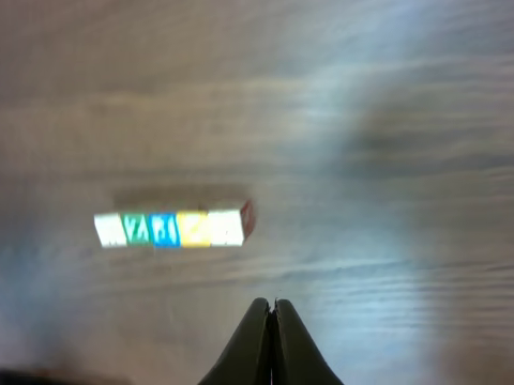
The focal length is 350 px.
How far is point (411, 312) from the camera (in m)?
0.312
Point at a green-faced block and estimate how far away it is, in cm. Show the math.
Location: (136, 228)
Edge pixels: (135, 214), (138, 243)
Apparent span = √((138 - 135)² + (243 - 214)²) = 29 px
Actual span ≈ 2.9 cm
Distance = focal length × actual span / apparent span = 350 × 2.9 / 29 = 35.0 cm
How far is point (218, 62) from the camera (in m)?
0.290
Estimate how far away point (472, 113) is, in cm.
25.2
